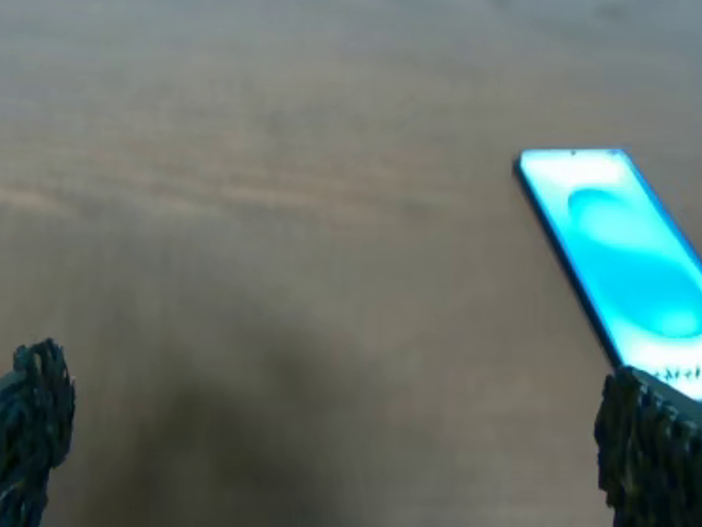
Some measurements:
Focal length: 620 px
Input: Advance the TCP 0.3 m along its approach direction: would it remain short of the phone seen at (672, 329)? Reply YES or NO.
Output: NO
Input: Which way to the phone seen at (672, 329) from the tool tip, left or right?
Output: The answer is right.
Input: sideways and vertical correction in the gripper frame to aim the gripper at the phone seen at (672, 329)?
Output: Shift 0.160 m to the right and 0.115 m down.
